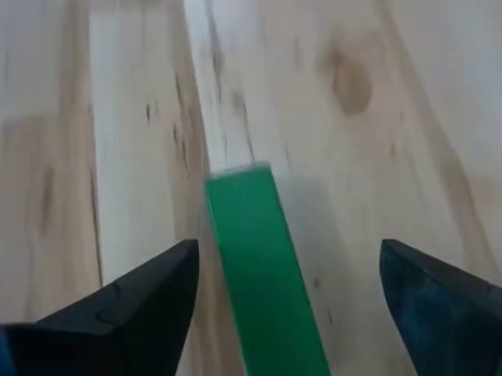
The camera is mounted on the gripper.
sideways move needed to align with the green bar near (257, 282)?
11 millimetres to the left.
